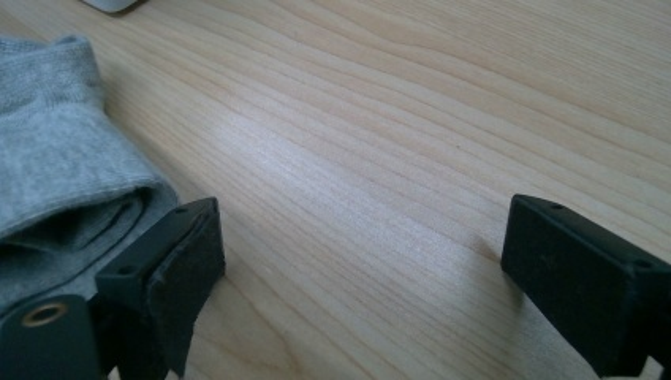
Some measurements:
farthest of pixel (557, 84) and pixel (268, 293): pixel (557, 84)
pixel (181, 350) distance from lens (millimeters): 65
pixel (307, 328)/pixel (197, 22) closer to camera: pixel (307, 328)
